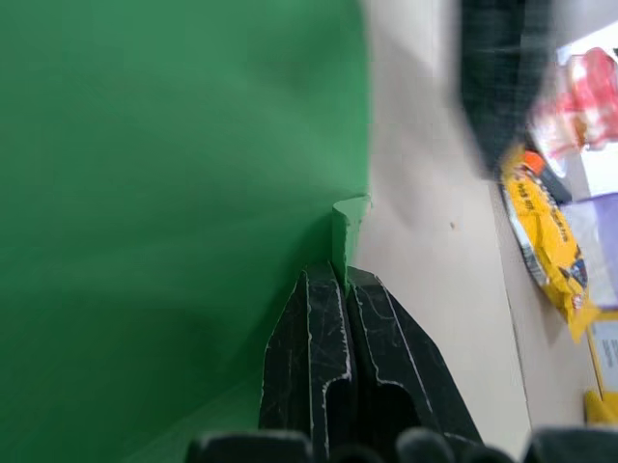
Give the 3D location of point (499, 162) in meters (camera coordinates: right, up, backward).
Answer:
(0.064, 0.023, -0.127)

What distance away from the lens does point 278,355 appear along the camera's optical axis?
0.209 ft

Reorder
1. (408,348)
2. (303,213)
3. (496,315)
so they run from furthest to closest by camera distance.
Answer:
(496,315)
(303,213)
(408,348)

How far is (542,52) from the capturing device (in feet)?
0.359

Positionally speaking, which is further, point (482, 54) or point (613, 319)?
point (613, 319)

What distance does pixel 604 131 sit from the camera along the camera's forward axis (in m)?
0.326

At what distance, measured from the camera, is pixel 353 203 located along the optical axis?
130mm

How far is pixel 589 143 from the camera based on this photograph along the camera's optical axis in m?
0.335

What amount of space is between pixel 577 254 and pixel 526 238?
0.050 m

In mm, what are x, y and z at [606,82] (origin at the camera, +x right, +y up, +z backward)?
(254, 125, -316)

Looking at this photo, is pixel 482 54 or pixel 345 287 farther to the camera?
pixel 482 54

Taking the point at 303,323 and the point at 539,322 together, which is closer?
the point at 303,323

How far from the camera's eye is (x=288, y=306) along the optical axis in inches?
3.04

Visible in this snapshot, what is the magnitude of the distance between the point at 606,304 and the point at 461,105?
0.317m

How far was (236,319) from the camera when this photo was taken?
88mm

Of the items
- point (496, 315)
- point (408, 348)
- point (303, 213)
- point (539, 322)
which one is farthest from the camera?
point (539, 322)

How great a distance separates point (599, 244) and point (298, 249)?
0.361 metres

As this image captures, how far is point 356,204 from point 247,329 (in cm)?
6.2

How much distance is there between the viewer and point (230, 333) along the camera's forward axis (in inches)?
3.38

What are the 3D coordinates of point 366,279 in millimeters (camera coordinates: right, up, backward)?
(13, -11, -83)

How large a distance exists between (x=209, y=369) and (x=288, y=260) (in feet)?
0.111

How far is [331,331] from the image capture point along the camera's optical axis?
0.216 ft
